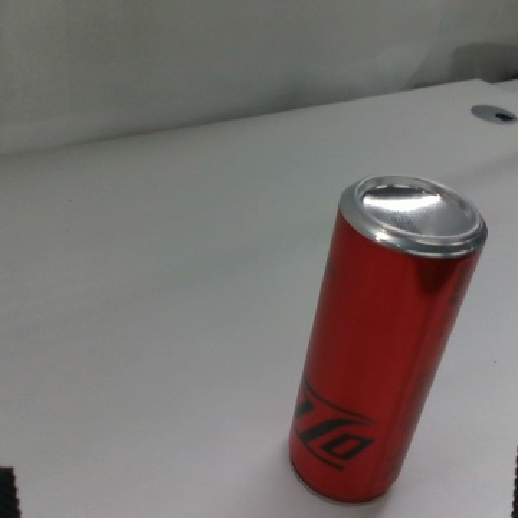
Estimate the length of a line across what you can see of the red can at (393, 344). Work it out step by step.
True size: about 5.0 cm
Opposite edges: (315, 316), (440, 362)
Apparent size = sqrt((440 - 315)^2 + (362 - 316)^2) = 133 px
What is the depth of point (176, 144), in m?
0.527
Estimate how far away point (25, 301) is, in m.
0.369
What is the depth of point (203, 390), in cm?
33.3
